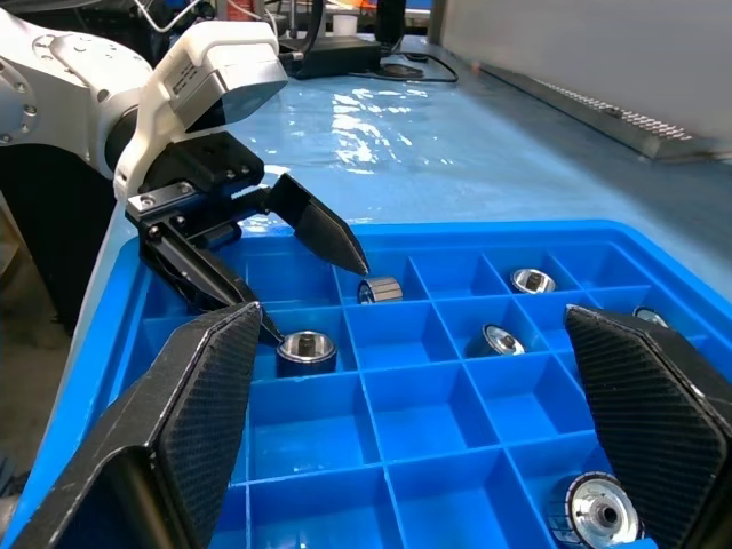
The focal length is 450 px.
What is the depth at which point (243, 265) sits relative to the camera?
10.56 inches

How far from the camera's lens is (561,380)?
0.761 ft

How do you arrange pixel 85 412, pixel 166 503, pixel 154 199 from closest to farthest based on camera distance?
pixel 166 503
pixel 85 412
pixel 154 199

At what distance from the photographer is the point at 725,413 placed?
62mm

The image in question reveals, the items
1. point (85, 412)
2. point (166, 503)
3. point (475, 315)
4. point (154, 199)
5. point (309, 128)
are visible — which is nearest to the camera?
point (166, 503)

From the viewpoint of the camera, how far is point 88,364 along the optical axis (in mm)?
183

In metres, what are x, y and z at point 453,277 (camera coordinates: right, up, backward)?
(0.063, 0.000, -0.303)

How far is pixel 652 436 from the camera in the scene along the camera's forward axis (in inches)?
2.85

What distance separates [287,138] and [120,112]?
0.336 m

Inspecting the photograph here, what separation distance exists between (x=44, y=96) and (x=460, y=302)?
25.7cm

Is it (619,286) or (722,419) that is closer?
(722,419)

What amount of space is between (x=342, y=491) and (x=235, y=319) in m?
0.122

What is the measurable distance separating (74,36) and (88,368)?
19.6 cm

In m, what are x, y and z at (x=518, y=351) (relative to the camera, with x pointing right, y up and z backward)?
(0.088, -0.041, -0.248)

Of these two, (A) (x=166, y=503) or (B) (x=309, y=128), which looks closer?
(A) (x=166, y=503)

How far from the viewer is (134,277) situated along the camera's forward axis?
0.233 m

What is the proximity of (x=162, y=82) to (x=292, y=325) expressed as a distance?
13.2cm

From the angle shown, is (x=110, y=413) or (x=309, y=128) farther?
(x=309, y=128)

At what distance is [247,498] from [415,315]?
0.436ft

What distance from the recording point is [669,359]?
0.072 m

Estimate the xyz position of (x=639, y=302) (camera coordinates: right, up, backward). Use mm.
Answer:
(179, -16, -285)

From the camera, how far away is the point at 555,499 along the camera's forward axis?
192mm

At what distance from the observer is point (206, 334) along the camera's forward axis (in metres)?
0.078
